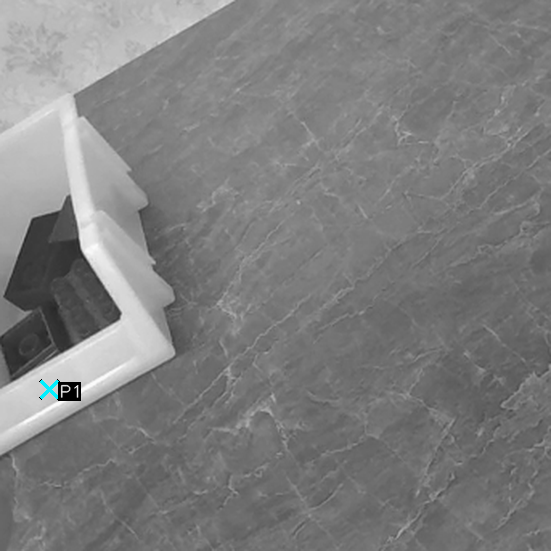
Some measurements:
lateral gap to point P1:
left by 141 mm
